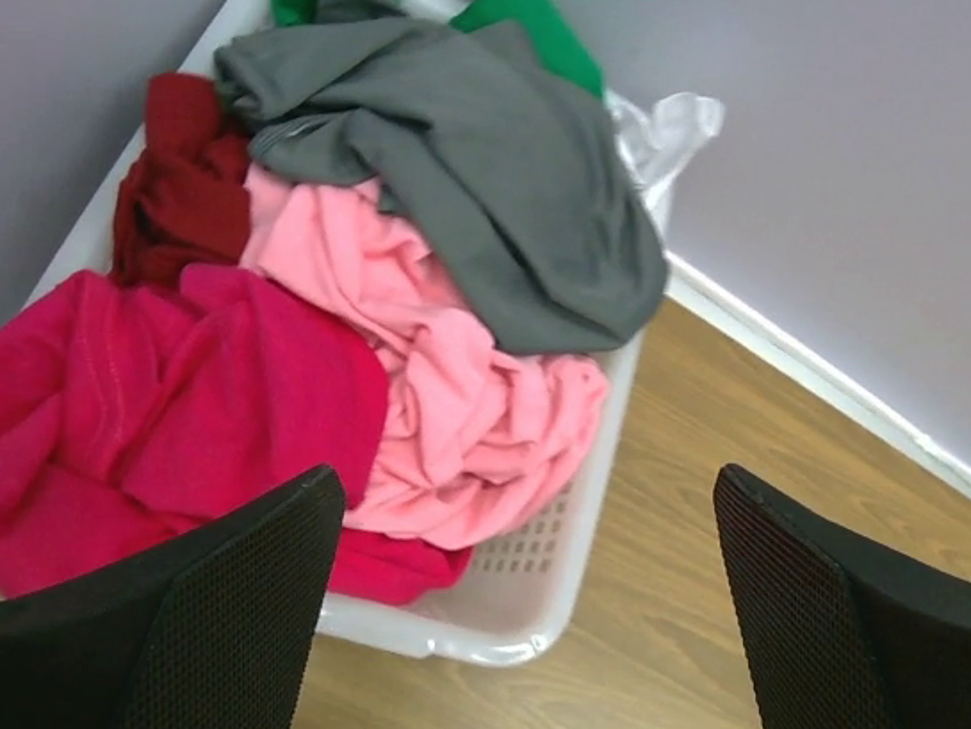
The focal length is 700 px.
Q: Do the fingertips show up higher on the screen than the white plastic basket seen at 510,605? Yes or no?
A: Yes.
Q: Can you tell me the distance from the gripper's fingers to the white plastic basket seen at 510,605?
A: 21.8 centimeters.
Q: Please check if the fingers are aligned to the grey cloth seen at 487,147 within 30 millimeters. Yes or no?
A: No.
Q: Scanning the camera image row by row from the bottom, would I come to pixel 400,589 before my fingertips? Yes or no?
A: Yes.
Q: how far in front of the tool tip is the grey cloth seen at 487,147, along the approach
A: 21.5 centimeters.
